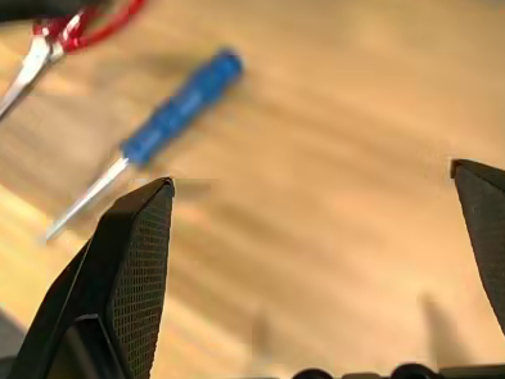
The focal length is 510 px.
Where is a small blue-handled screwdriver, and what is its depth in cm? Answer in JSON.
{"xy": [208, 84], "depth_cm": 30.9}
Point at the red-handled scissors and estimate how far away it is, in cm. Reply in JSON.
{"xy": [57, 36], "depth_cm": 35.6}
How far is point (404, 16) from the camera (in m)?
0.32
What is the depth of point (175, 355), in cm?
25.6
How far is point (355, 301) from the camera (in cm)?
25.6
